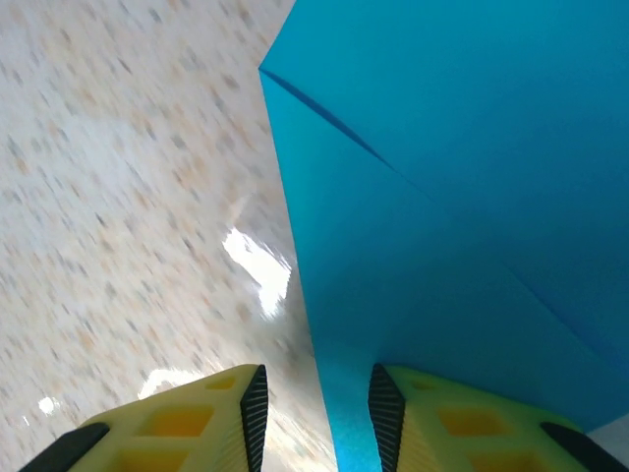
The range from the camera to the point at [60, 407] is 6 inches.
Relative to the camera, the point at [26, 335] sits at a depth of 5 inches.
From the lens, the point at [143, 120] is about 4 inches away.
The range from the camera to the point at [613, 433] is 3 inches.
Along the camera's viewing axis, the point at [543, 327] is 3 inches out.
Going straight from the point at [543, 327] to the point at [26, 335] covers 6 inches.
